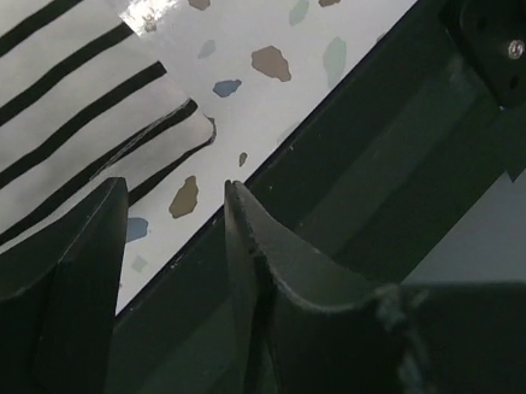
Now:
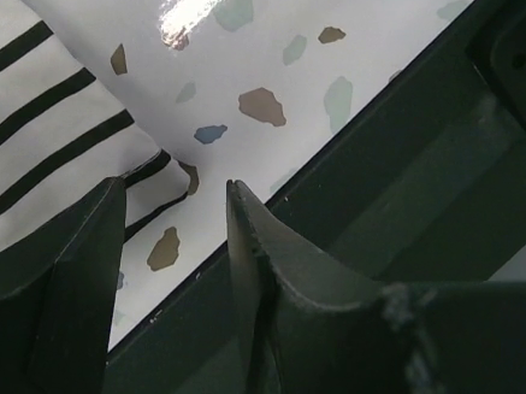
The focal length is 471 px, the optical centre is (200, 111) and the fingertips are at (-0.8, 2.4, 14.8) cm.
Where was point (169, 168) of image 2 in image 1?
[195, 116]
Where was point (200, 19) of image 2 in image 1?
out of view
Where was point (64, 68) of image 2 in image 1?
[104, 22]
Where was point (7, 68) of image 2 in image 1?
[53, 21]
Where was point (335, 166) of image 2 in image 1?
[332, 118]
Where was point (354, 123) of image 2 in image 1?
[348, 79]
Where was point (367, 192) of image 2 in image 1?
[359, 141]
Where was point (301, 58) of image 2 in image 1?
[304, 20]
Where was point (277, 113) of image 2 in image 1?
[284, 70]
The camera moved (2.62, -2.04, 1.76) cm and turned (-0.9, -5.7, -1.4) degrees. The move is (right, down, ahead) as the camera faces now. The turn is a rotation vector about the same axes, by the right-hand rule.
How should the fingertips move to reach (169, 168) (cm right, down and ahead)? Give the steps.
Same point in image 1: (195, 116)
Lens distortion: small
With the camera's turn undone = (195, 116) rotated by (0.9, 5.7, 1.4) degrees = (242, 109)
Disparity in x = 242 - 169 = 73 px
Pixels from centre = 242 - 200 = 42 px
Depth = (focal length * move right - pixels from centre * move ahead) / disparity = (471 * 2.62 - 42 * 1.76) / 73 = (1234.02 - 73.92) / 73 = 1160.1 / 73 = 15.9 cm
Right of the camera = (x - centre x) * depth / focal length = (169 - 200) * 15.9 / 471 = -1.0 cm
Down from the camera = (y - centre y) * depth / focal length = (168 - 111) * 15.9 / 471 = 1.9 cm
From the fingertips = (right, down, depth) - fingertips = (-1.0, 1.9, 15.9) - (-0.8, 2.4, 14.8) = (-0.2, -0.5, 1.1) cm
Would closing now pinch that exact spot? maybe
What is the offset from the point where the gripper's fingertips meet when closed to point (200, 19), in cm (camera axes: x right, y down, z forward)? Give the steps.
Same point in image 1: out of view, so can't triangulate
Depth by eye: about 15.6 cm
Right of the camera = (x - centre x) * depth / focal length = (200 - 200) * 15.6 / 471 = 0.0 cm
Down from the camera = (y - centre y) * depth / focal length = (19 - 111) * 15.6 / 471 = -3.0 cm
From the fingertips = (right, down, depth) - fingertips = (0.0, -3.0, 15.6) - (-0.8, 2.4, 14.8) = (0.8, -5.4, 0.8) cm
Would closing now pinch that exact spot? no
